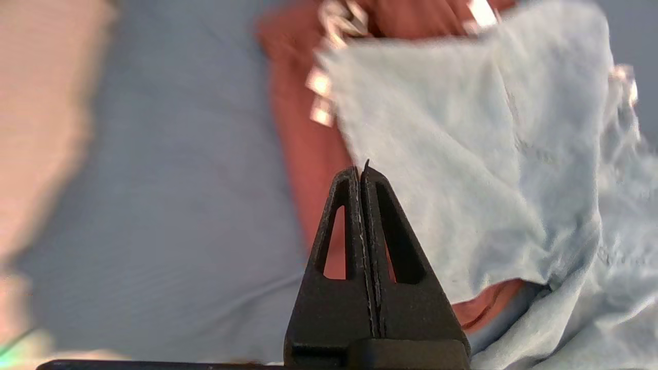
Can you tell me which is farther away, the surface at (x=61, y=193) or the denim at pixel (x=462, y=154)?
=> denim at pixel (x=462, y=154)
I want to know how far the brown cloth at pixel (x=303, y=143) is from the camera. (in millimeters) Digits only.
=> 348
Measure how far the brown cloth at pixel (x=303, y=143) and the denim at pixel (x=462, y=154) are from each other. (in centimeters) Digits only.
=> 18.8
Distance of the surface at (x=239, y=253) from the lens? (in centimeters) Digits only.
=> 33.5
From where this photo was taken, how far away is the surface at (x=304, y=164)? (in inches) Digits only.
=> 13.6
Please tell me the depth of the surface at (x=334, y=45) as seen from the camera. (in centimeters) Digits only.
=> 34.9
